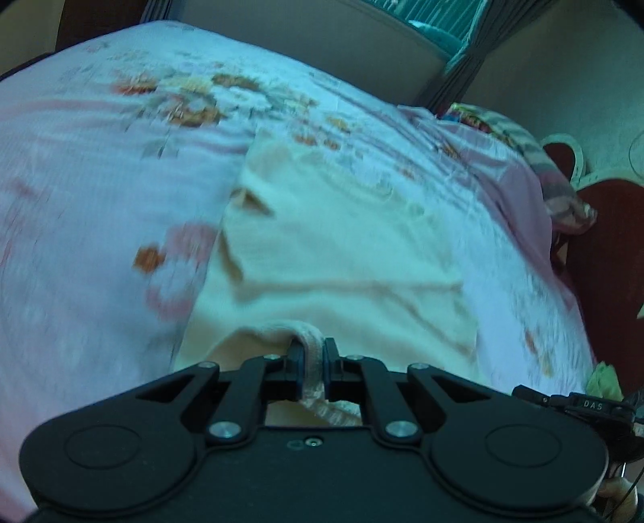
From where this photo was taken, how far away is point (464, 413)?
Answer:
61 mm
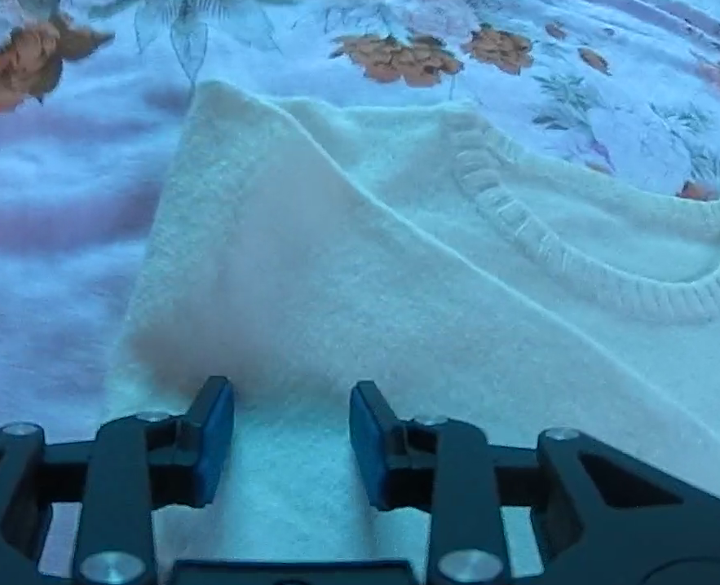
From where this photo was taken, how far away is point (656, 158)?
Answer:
287 mm
